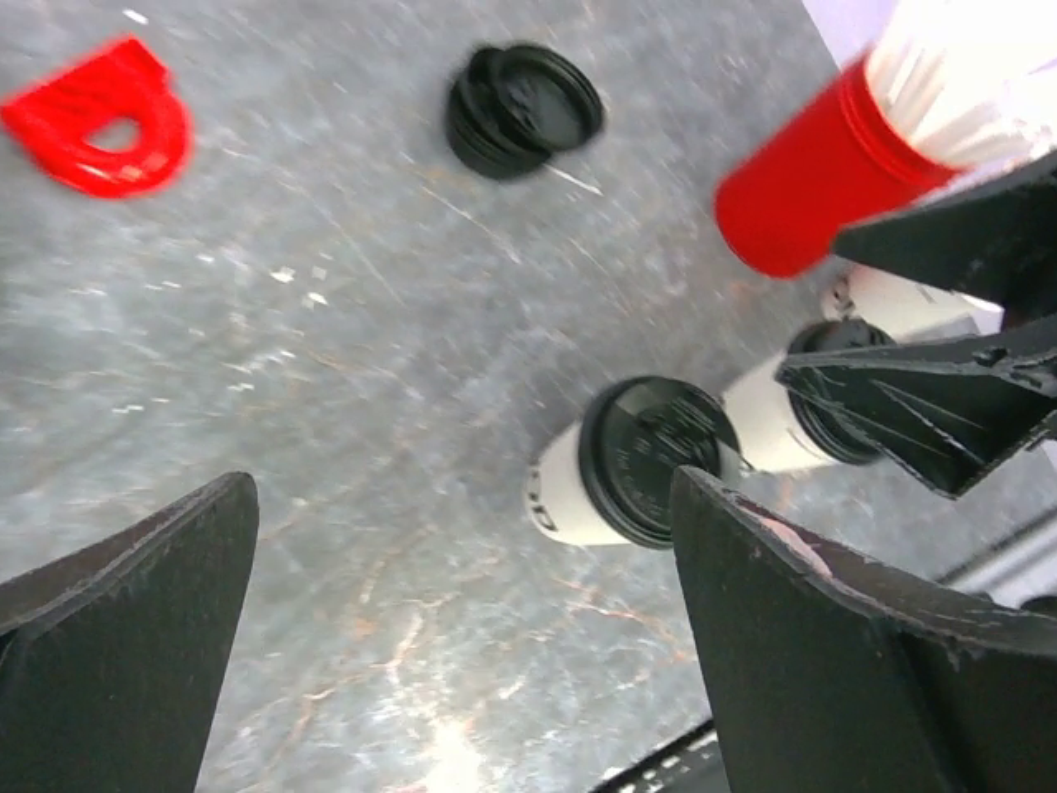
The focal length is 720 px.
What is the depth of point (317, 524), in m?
0.41
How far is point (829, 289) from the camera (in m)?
0.59
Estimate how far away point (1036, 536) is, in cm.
60.1
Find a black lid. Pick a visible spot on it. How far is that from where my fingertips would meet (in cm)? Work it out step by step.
Where the fingertips would meet: at (461, 488), depth ≈ 14.9 cm
Black lid: at (656, 428), depth ≈ 36.0 cm
Ahead = object depth - fingertip depth = 36.0 - 14.9 = 21.1 cm
Right of the fingertips ≈ 9.6 cm
Down from the fingertips ≈ -0.4 cm
Total distance = √(ahead² + right² + down²) = √(21.1² + 9.6² + (-0.4)²) = 23.2 cm
